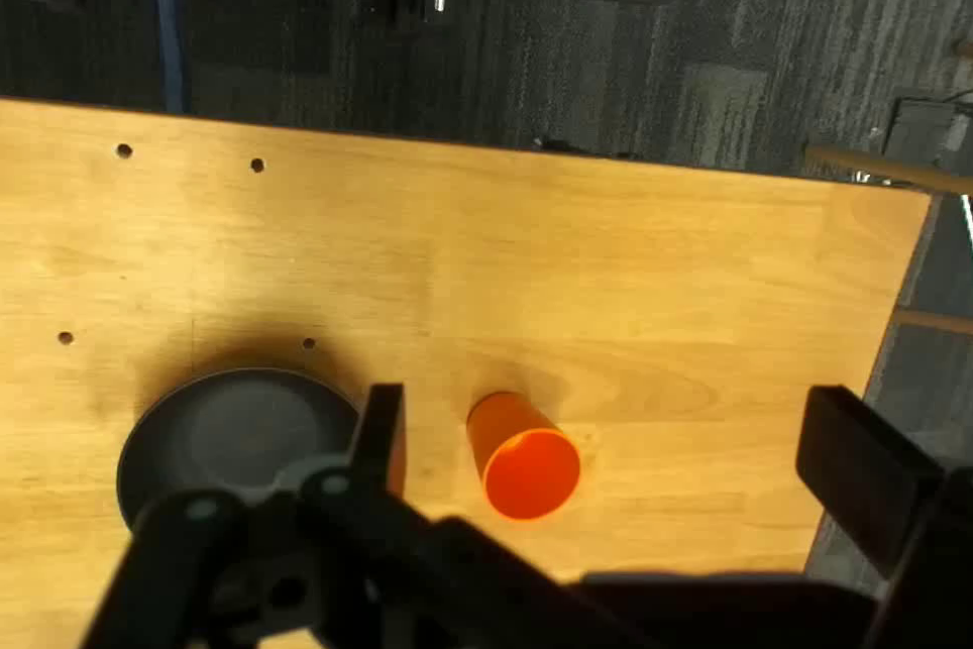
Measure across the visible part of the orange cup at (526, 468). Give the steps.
Real size ≈ 10.0 cm
Endpoints: (470, 412), (561, 503)
Apparent size = √((561 - 470)² + (503 - 412)²) = 129 px
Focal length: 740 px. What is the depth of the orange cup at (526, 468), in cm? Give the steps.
Distance from the camera = focal length · real size / apparent size = 740 · 10.0 / 129 = 57.4 cm
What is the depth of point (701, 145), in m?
1.44
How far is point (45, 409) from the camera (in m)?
0.51
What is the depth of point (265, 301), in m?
0.52
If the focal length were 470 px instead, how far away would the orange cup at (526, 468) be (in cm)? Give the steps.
Distance from the camera = focal length · real size / apparent size = 470 · 10.0 / 129 = 36.4 cm
